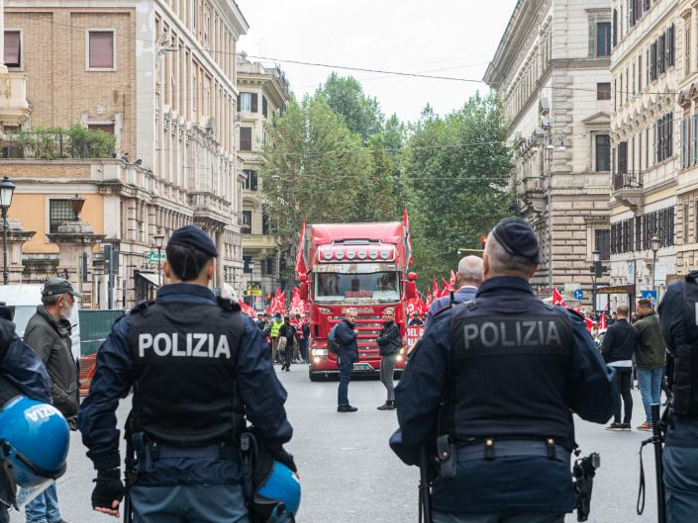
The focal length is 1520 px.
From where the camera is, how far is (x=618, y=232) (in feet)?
245

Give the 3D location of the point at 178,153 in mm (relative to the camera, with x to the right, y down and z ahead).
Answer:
(-7819, -4946, 70176)

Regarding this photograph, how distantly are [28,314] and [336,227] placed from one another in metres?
13.6

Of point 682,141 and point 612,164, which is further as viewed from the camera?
point 612,164

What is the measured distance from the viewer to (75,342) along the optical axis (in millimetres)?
27714

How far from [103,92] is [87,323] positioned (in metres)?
34.9

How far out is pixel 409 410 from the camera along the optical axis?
5.54 meters

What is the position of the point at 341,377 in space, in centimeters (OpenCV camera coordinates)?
(-12, 183, 2397)

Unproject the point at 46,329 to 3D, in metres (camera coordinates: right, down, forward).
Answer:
(-2.22, 0.50, 11.18)

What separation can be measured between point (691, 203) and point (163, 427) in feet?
173

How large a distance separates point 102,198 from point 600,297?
29400mm

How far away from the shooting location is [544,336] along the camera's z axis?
554cm

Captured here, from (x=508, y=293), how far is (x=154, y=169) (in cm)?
5849

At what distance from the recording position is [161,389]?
581 cm

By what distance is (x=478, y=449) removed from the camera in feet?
17.9

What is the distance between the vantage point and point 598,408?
5.67 m

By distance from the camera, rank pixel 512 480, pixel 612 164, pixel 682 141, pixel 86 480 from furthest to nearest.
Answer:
1. pixel 612 164
2. pixel 682 141
3. pixel 86 480
4. pixel 512 480

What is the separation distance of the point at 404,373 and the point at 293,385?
28.4 metres

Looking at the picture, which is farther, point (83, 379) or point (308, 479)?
point (83, 379)

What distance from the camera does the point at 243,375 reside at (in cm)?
582

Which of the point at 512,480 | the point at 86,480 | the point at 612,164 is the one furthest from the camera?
the point at 612,164

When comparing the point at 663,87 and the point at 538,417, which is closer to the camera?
the point at 538,417

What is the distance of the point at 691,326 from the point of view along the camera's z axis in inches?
233
